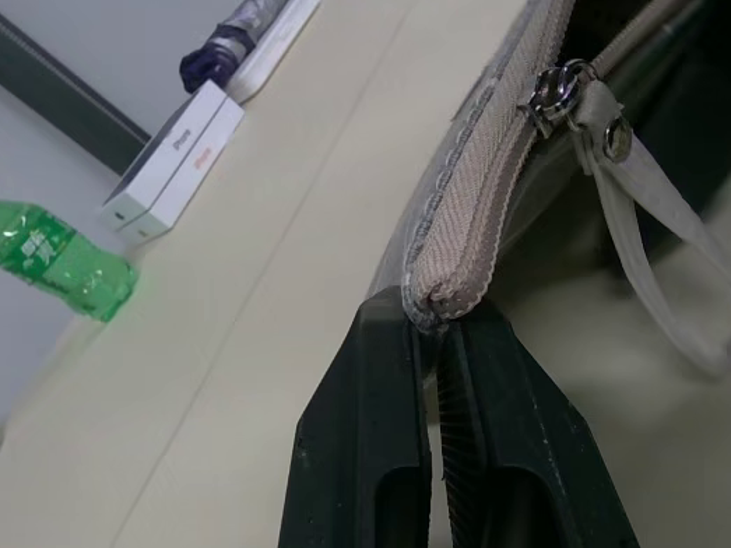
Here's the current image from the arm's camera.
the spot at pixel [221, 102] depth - 57 centimeters
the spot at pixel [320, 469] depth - 6 centimeters
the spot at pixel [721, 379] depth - 11 centimeters
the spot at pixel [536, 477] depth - 6 centimeters
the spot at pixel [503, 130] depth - 9 centimeters
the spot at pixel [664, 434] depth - 11 centimeters
